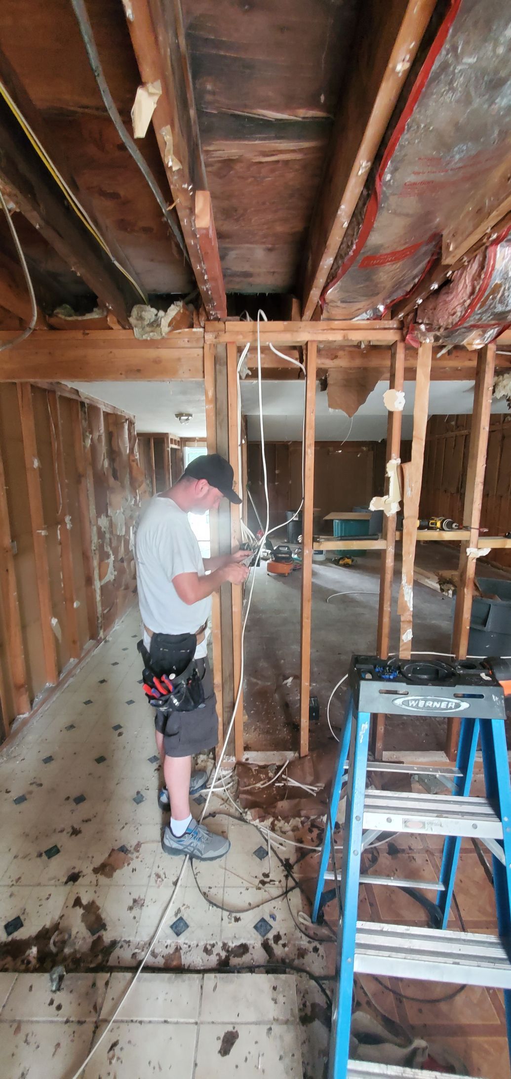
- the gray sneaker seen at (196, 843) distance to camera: 2.13 meters
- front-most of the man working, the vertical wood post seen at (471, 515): The man working
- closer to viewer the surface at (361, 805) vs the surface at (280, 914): The surface at (361, 805)
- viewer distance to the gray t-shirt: 1.98 meters
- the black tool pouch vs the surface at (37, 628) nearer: The black tool pouch
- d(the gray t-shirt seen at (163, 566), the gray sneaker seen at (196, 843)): 1.29 meters
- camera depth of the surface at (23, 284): 2.27 meters
